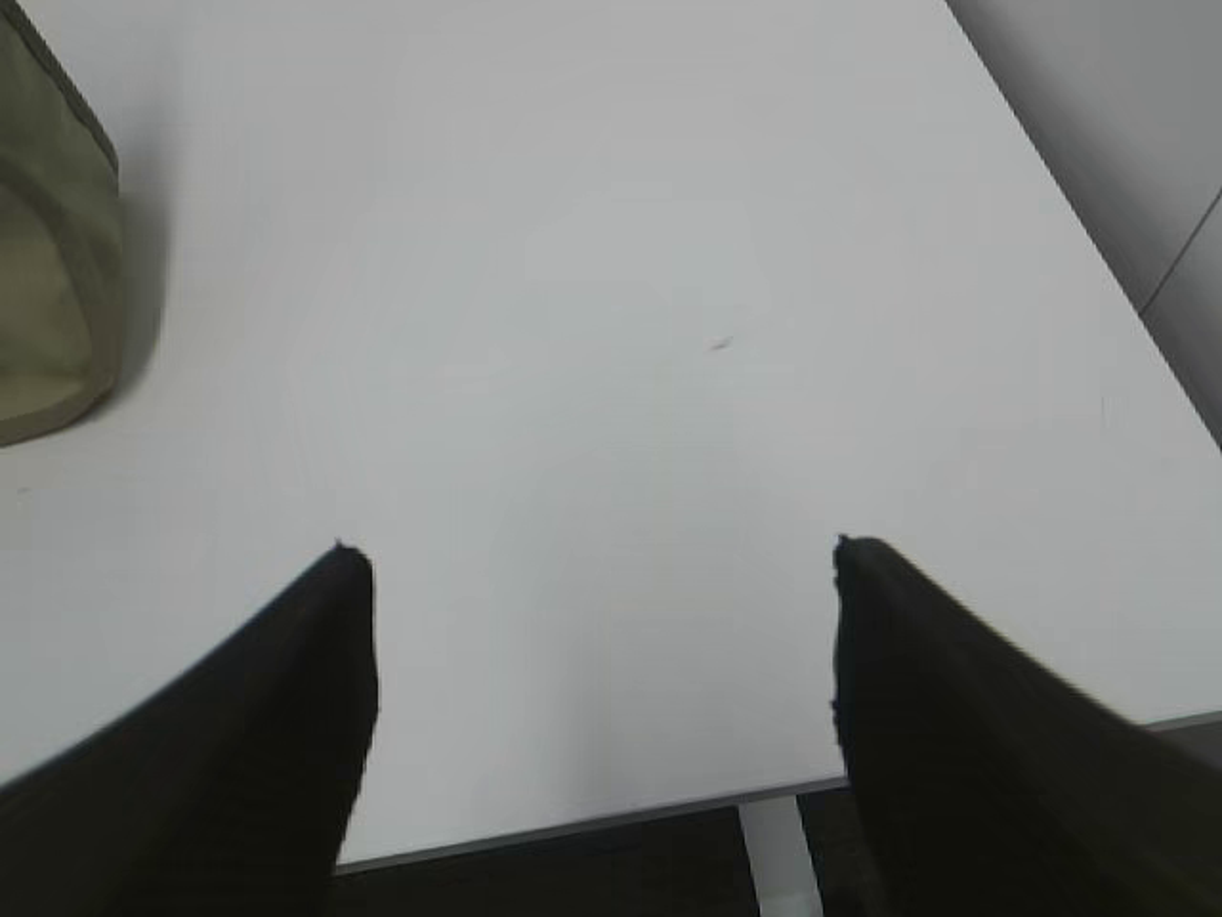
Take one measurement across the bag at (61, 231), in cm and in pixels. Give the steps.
Physical span ≈ 15.1 cm
Edge pixels: (61, 69), (61, 425)
Span in the image = 425 − 69 = 356 px
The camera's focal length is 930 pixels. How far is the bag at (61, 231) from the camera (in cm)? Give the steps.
Depth = focal length × physical span / span in the image = 930 × 15.1 / 356 = 39.4 cm
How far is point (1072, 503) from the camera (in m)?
0.361
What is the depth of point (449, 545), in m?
0.360
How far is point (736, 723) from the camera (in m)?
0.321
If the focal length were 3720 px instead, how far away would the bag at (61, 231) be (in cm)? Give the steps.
Depth = focal length × physical span / span in the image = 3720 × 15.1 / 356 = 157.8 cm
